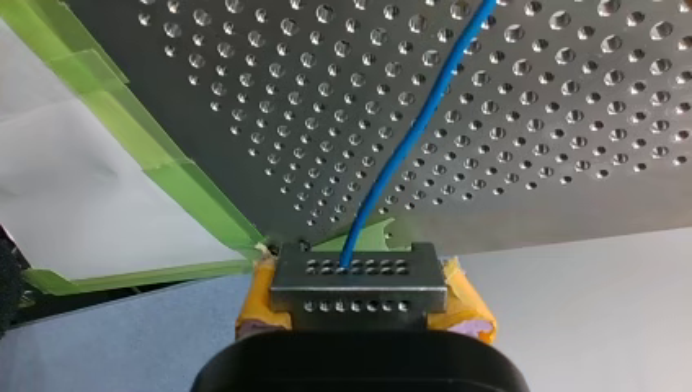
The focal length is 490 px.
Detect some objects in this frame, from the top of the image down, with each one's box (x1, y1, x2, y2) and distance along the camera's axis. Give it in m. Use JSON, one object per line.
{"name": "perforated metal plate", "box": [69, 0, 692, 255], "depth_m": 0.269}
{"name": "green tape", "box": [0, 0, 263, 256], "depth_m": 0.267}
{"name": "white paper sheet", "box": [0, 20, 243, 279], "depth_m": 0.412}
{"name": "green tape", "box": [313, 219, 395, 252], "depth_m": 0.376}
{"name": "green tape", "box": [23, 260, 253, 296], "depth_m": 0.555}

